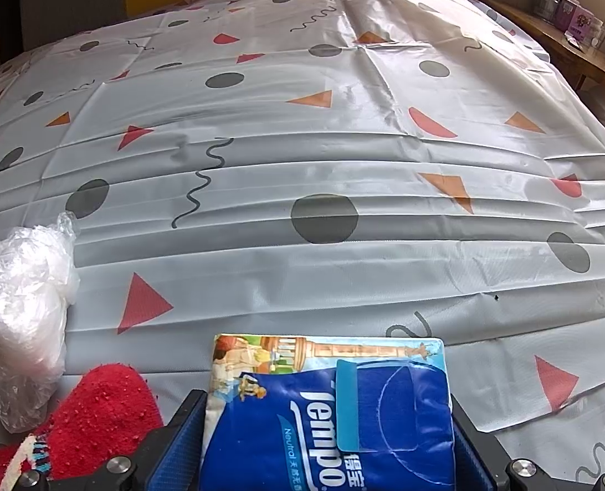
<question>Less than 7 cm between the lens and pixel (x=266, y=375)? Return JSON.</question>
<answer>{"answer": false}</answer>
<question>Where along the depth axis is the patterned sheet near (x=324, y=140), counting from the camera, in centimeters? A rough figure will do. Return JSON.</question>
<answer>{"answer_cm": 19}</answer>
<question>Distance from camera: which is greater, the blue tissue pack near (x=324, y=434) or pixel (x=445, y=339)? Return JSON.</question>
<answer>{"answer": "pixel (x=445, y=339)"}</answer>
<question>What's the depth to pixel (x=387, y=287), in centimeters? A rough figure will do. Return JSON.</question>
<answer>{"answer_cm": 14}</answer>
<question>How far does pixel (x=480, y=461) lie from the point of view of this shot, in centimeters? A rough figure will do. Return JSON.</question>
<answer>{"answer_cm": 7}</answer>
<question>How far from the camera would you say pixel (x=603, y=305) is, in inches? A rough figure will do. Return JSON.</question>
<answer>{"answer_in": 5}</answer>
